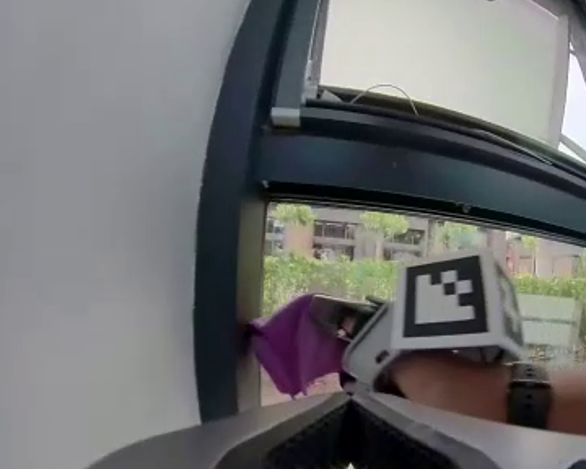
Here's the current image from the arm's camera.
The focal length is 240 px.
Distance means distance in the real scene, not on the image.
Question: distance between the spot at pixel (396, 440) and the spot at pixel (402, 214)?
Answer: 32.5 centimeters

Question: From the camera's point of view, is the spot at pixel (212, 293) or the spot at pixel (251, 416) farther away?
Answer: the spot at pixel (212, 293)

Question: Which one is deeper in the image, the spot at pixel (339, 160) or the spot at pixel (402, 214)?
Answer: the spot at pixel (402, 214)

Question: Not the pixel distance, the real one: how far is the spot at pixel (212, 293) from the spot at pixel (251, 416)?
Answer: 16.1 centimeters

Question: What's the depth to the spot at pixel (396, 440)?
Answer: 5.8 centimeters

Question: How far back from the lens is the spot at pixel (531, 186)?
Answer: 25.2 centimeters

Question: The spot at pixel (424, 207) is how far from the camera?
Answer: 31.2 centimeters

